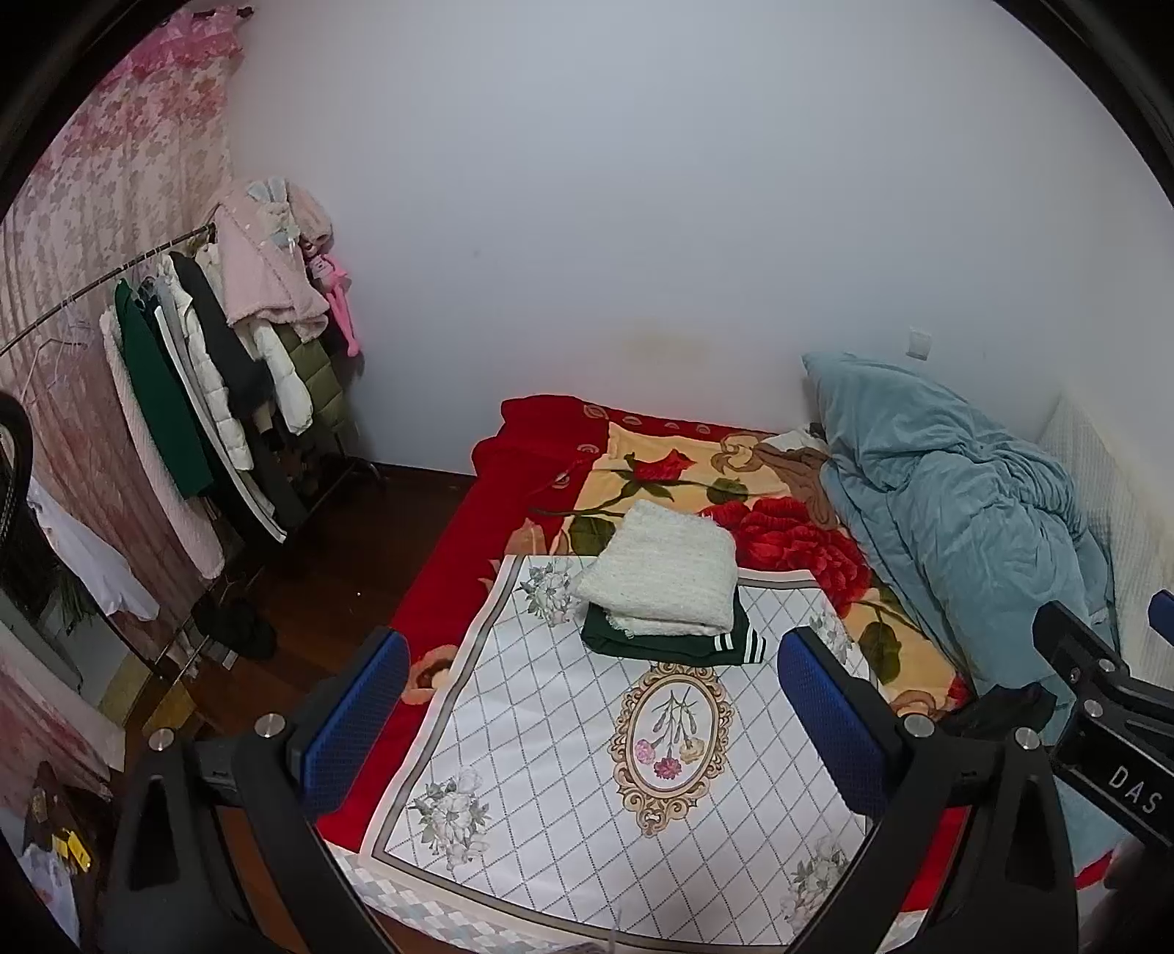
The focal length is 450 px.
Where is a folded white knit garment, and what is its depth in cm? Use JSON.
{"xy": [663, 577], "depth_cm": 85.5}
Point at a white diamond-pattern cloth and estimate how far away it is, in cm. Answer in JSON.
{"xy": [558, 742], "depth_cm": 67.6}
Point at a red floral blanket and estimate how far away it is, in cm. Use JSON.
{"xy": [652, 478], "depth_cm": 126.6}
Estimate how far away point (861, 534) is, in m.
1.02
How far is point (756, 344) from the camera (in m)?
1.27
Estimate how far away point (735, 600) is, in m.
0.87
